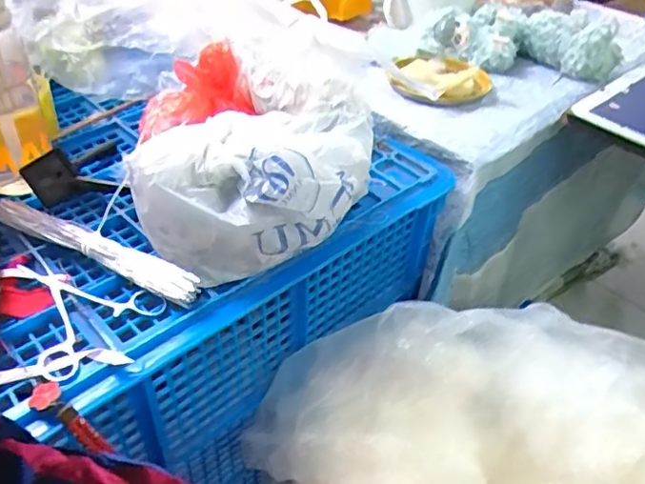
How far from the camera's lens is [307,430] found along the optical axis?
512mm

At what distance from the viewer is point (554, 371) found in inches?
23.34

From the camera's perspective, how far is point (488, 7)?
88.0 centimetres

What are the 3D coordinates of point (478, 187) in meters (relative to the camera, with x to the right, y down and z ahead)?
(0.188, -0.066, 0.681)

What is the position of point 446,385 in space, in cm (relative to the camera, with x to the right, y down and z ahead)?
(13.4, 15.6, 61.1)

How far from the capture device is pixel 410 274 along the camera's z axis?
2.322 ft

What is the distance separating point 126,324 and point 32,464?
0.572ft

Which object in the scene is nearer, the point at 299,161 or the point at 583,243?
the point at 299,161

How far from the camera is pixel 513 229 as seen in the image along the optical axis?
0.769 metres

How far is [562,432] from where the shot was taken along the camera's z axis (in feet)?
1.977

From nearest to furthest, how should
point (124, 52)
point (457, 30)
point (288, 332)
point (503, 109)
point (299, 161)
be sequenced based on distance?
point (299, 161)
point (288, 332)
point (124, 52)
point (503, 109)
point (457, 30)

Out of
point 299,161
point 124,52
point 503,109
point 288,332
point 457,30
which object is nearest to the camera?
point 299,161

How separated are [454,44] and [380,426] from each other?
1.934 feet

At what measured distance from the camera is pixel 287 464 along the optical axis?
0.509 m

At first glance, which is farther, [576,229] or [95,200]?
[576,229]

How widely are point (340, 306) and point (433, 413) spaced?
0.150 metres

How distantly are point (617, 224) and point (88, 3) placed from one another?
1.124 metres

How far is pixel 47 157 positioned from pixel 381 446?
17.60 inches

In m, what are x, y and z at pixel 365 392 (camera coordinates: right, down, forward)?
(0.041, 0.144, 0.537)

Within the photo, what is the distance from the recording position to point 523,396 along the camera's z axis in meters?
0.605

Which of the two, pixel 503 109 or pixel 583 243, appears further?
pixel 583 243

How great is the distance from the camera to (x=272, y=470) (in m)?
0.515

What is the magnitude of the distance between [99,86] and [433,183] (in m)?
0.449
